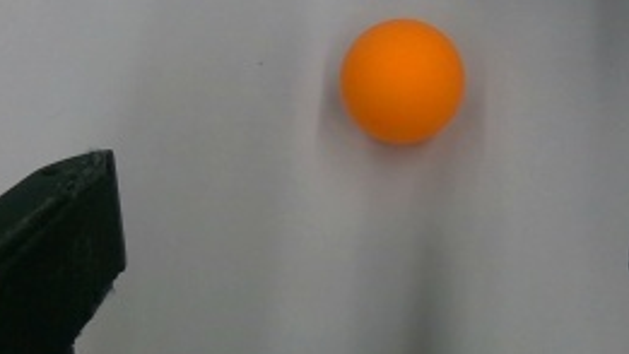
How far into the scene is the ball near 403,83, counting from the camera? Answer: approx. 15.4 cm
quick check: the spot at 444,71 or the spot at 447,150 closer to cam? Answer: the spot at 444,71
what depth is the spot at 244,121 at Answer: approx. 20.2 cm
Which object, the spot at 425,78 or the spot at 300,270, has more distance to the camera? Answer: the spot at 300,270
